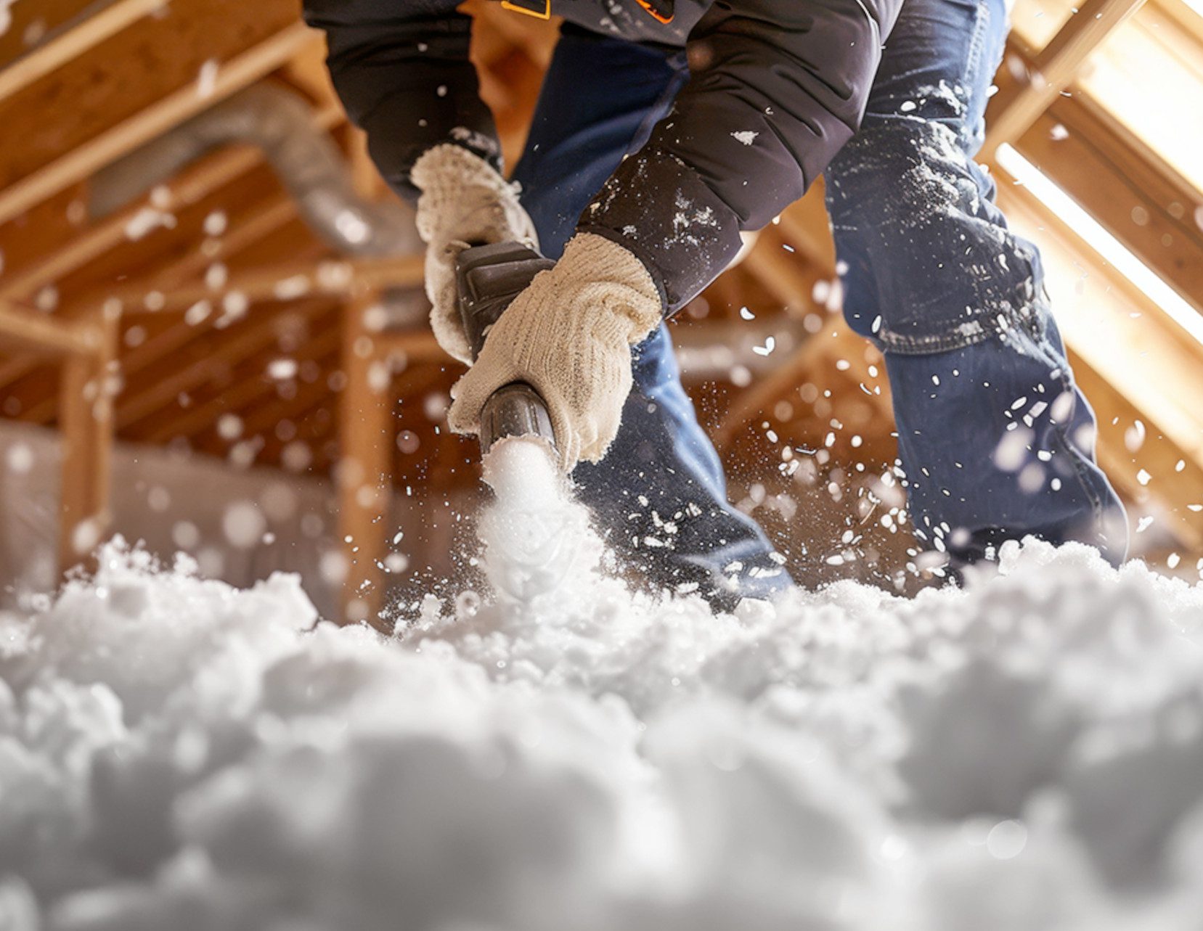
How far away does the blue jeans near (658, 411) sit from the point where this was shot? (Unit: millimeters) 1602 mm.
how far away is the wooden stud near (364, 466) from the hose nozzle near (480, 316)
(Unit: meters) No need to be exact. 2.10 m.
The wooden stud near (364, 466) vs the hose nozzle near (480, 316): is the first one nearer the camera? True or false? False.
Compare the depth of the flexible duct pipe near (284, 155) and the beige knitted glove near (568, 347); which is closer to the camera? The beige knitted glove.
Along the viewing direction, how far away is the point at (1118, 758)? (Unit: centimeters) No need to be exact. 81 cm.
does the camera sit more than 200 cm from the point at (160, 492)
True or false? True.
